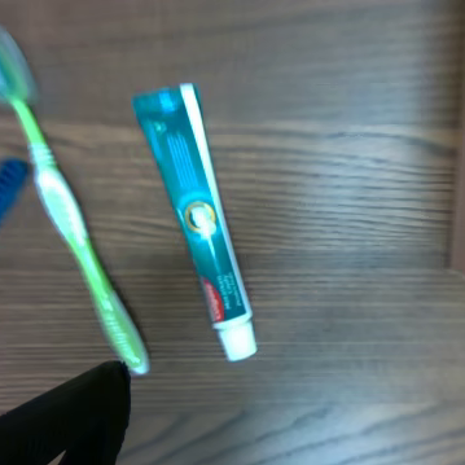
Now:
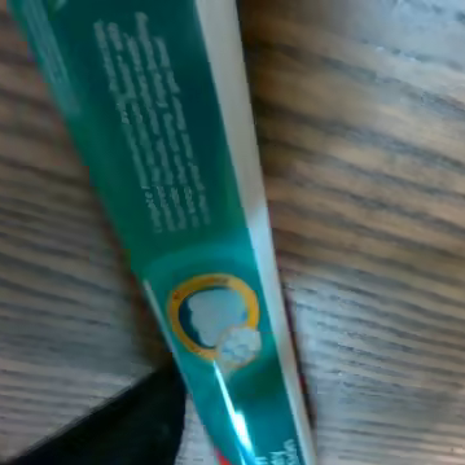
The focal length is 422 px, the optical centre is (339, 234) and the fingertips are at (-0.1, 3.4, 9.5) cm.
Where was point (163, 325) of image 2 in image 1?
[182, 220]
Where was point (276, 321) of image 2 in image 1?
[221, 220]
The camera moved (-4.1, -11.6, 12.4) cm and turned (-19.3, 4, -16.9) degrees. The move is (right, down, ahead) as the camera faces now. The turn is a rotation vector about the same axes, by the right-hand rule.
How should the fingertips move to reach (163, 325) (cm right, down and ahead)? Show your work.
Match in image 1: (182, 220)
Lens distortion: small
With the camera's turn undone = (182, 220) rotated by (19.3, -4, 16.9) degrees = (166, 12)
Parallax in y = 12 - 325 = -313 px
Pixels from centre = 12 - 234 = -222 px
Depth = (focal length * move down - pixels from centre * move ahead) / parallax = (422 * (-11.6) - (-222) * 12.4) / (-313) = (-4895.2 - (-2752.8)) / (-313) = -2142.4 / (-313) = 6.8 cm
Right of the camera = (x - centre x) * depth / focal length = (163 - 339) * 6.8 / 422 = -2.8 cm
Down from the camera = (y - centre y) * depth / focal length = (325 - 234) * 6.8 / 422 = 1.5 cm
From the fingertips = (right, down, depth) - fingertips = (-2.8, 1.5, 6.8) - (-0.1, 3.4, 9.5) = (-2.7, -1.9, -2.7) cm
Is that point where the fingertips would close? no
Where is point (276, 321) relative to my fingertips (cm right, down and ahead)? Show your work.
Match in image 1: (221, 220)
Lens distortion: small
With the camera's turn undone = (221, 220) rotated by (19.3, -4, 16.9) degrees = (210, 27)
Parallax in y = 27 - 321 = -294 px
Pixels from centre = 27 - 234 = -207 px
Depth = (focal length * move down - pixels from centre * move ahead) / parallax = (422 * (-11.6) - (-207) * 12.4) / (-294) = (-4895.2 - (-2566.8)) / (-294) = -2328.4 / (-294) = 7.9 cm
Right of the camera = (x - centre x) * depth / focal length = (276 - 339) * 7.9 / 422 = -1.2 cm
Down from the camera = (y - centre y) * depth / focal length = (321 - 234) * 7.9 / 422 = 1.6 cm
From the fingertips = (right, down, depth) - fingertips = (-1.2, 1.6, 7.9) - (-0.1, 3.4, 9.5) = (-1.1, -1.8, -1.6) cm
Is that point where the fingertips would close? no
